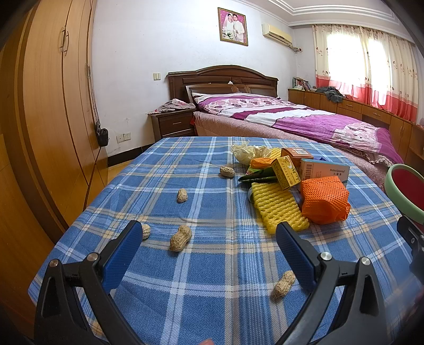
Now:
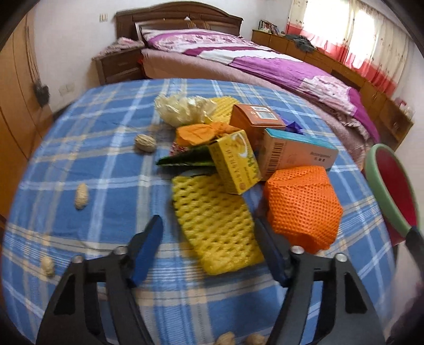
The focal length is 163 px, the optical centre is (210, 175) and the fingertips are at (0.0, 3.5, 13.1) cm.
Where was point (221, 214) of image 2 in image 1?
[279, 201]
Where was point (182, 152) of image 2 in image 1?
[255, 172]
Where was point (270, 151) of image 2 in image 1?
[305, 170]
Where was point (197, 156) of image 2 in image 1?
[264, 173]
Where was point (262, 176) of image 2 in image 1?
[301, 180]
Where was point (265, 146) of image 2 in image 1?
[302, 168]
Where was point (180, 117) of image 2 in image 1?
[249, 157]
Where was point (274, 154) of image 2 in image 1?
[307, 172]
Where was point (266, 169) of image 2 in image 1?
[304, 179]
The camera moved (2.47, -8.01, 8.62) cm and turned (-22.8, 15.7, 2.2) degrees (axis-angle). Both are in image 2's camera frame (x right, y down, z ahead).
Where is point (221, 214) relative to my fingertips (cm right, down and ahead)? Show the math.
Same point in image 1: (279, 201)
Lens distortion: small
Corrected for the turn = (279, 201) rotated by (22.8, -15.7, -2.2) degrees = (231, 134)
Shift in y = 134 - 214 = -80 px
Pixels from centre = 134 - 175 = -41 px
Depth = (focal length × move down - pixels from centre × move ahead) / shift = (163 × (-8.01) - (-41) × 8.62) / (-80) = (-1305.63 - (-353.42)) / (-80) = -952.21 / (-80) = 11.9 cm
Right of the camera ≈ 0.9 cm
Down from the camera ≈ 3.0 cm
From the fingertips = (right, down, depth) - fingertips = (0.9, 3.0, 11.9) - (0.0, 3.5, 13.1) = (0.9, -0.5, -1.2) cm
Between the fingers? yes
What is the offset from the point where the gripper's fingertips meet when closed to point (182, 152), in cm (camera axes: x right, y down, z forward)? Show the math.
Same point in image 1: (255, 172)
Lens distortion: small
Corrected for the turn = (255, 172) rotated by (22.8, -15.7, -2.2) degrees = (209, 103)
Shift in y = 103 - 152 = -49 px
Pixels from centre = 103 - 175 = -72 px
Depth = (focal length × move down - pixels from centre × move ahead) / shift = (163 × (-8.01) - (-72) × 8.62) / (-49) = (-1305.63 - (-620.64)) / (-49) = -684.99 / (-49) = 14.0 cm
Right of the camera = (x - centre x) × depth / focal length = (182 - 210) × 14.0 / 163 = -2.4 cm
Down from the camera = (y - centre y) × depth / focal length = (152 - 175) × 14.0 / 163 = -2.0 cm
From the fingertips = (right, down, depth) - fingertips = (-2.4, -2.0, 14.0) - (0.0, 3.5, 13.1) = (-2.4, -5.5, 0.9) cm
Between the fingers? no
